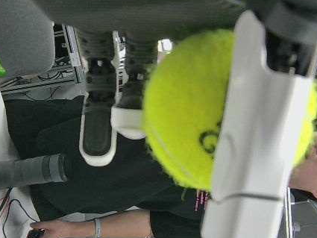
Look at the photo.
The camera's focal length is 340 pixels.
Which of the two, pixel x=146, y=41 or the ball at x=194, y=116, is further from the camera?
Pixel x=146, y=41.

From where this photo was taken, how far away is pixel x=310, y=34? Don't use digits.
Seventy-three millimetres.

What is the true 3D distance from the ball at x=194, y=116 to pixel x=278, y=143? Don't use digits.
Thirty millimetres.

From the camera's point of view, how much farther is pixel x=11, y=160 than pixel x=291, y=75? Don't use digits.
Eight hundred eighty-one millimetres.

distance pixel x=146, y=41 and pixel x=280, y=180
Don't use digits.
Seventy-three millimetres.

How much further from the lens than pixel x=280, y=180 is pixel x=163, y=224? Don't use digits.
Nine hundred ninety-four millimetres.

